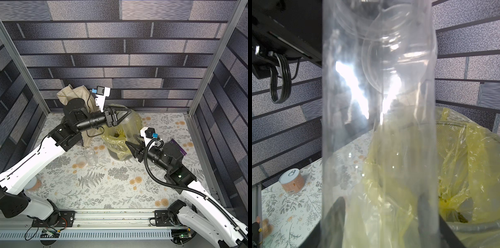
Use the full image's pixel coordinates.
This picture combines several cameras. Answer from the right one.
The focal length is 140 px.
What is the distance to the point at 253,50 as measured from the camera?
15.0 centimetres

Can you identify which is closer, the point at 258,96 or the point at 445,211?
the point at 445,211

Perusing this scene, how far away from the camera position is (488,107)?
495 mm

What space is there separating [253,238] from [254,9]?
2.008ft

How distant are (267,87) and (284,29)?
638mm

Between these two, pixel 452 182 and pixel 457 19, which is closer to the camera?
pixel 452 182

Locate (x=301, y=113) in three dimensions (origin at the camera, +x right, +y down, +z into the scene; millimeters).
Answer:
(-364, -48, 690)

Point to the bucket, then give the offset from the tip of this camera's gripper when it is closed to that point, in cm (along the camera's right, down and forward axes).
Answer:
[490,223], offset (11.6, 4.5, 4.4)

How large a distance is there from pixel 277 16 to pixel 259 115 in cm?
66.8

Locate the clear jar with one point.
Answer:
[379,108]

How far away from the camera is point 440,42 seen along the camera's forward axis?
21.45 inches

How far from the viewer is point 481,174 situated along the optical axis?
0.858 feet

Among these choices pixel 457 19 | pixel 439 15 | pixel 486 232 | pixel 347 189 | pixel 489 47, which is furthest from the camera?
pixel 439 15

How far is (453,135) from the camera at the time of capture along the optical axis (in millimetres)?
323

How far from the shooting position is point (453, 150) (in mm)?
324

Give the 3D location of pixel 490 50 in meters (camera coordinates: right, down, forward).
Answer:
(0.368, -0.221, 0.438)

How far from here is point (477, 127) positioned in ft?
0.915

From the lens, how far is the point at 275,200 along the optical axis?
0.563m

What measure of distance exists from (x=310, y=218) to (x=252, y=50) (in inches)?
19.68
